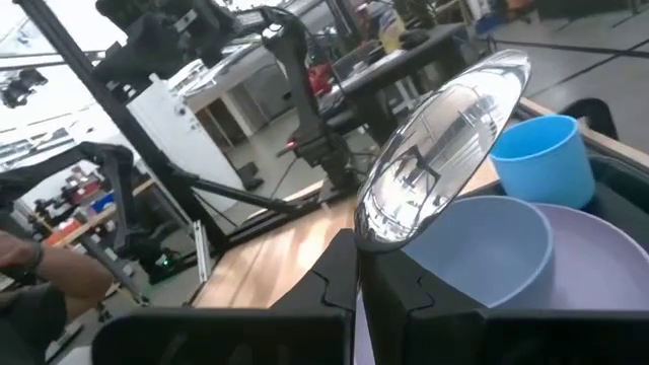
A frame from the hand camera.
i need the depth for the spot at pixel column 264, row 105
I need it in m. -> 5.421 meters.
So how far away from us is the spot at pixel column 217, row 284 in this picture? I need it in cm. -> 70.8 centimeters.
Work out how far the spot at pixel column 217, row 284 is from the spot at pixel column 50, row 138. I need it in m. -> 5.454 meters.
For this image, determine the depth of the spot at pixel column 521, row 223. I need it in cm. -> 28.3 centimeters.
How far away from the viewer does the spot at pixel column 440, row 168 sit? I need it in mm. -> 84 millimeters.
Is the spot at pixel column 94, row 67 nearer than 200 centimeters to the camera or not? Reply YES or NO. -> YES.
